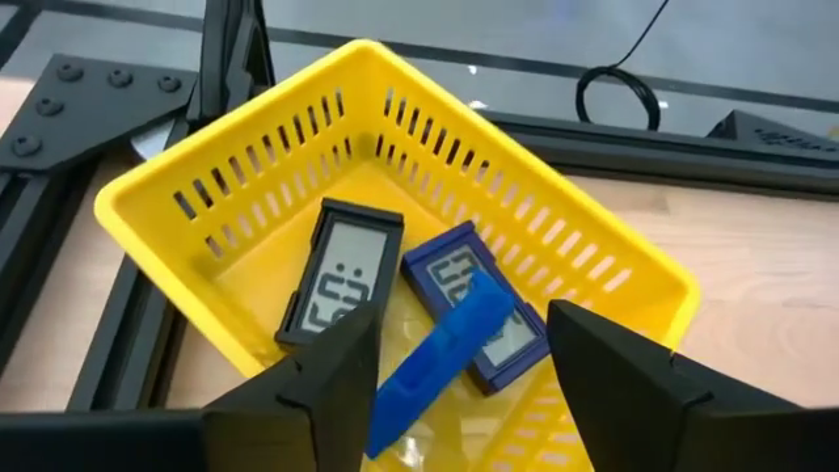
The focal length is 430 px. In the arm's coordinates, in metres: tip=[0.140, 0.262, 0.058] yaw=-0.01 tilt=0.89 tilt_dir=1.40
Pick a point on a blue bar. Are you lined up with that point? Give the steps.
Blue bar: pixel (439, 361)
Where the gripper would land if it went straight down: (445, 335)
Gap right in the picture ≈ -0.002 m
Gap up in the picture ≈ -0.007 m
Picture right, in the arm's axes = (cos(yaw), sin(yaw)) = (cos(-0.01), sin(-0.01)) = (1.000, -0.010)
Picture up, in the arm's axes = (-sin(yaw), cos(yaw)) = (0.010, 1.000)
Move = gap right · picture right + gap up · picture up = -0.002 · (1.000, -0.010) + (-0.007) · (0.010, 1.000) = (-0.002, -0.007) m
New position = tip + move = (0.140, 0.262) + (-0.002, -0.007) = (0.138, 0.255) m
Length of the move = √((-0.002)² + (-0.007)²) = 0.007 m
Lined up (within 0.02 m)? 0.007 < 0.02, so yes
